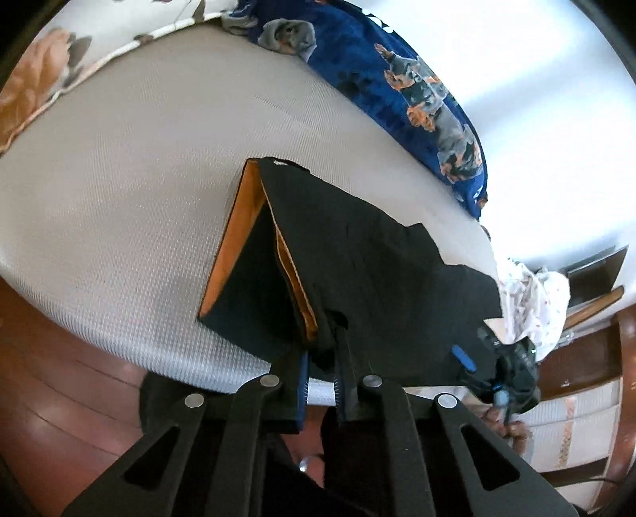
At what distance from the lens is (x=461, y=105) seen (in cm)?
48.7

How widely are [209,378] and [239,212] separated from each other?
134mm

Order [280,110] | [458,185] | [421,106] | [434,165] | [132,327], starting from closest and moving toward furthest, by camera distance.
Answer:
[132,327] < [280,110] < [421,106] < [434,165] < [458,185]

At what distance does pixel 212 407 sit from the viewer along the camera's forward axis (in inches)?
2.59

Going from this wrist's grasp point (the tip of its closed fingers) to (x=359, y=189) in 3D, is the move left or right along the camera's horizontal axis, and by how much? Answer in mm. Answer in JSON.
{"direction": "right", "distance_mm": 57}

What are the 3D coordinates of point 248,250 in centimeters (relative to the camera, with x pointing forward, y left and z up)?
(18.5, 5.5, 1.5)

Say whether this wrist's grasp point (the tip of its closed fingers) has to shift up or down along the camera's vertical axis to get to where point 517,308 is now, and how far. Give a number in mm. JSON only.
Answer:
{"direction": "down", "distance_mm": 167}

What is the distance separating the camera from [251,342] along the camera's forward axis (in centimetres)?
17.1

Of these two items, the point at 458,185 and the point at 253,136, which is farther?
the point at 458,185

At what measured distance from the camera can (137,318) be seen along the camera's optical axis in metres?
0.13

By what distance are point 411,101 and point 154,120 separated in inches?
19.14

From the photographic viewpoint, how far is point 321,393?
7.87 inches

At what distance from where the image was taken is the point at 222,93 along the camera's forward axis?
0.23 meters

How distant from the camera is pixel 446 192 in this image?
60.2cm

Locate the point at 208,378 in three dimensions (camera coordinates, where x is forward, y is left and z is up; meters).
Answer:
(0.151, 0.079, -0.078)

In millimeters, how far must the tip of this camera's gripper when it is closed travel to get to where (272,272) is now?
75

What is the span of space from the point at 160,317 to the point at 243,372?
0.07 meters

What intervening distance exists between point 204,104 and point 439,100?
51.5 cm

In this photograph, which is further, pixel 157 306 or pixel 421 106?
pixel 421 106

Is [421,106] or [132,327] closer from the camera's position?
[132,327]

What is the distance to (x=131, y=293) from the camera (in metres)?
0.13

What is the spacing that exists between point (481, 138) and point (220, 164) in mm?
764

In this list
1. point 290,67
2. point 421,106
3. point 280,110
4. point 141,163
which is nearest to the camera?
point 141,163

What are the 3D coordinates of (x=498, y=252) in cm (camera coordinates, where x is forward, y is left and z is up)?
(101.6, -92.8, 8.9)

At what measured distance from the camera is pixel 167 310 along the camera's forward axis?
0.15 metres

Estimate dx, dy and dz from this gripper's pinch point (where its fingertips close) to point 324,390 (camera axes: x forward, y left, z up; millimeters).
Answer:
(71, -5, -74)

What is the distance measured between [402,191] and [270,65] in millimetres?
336
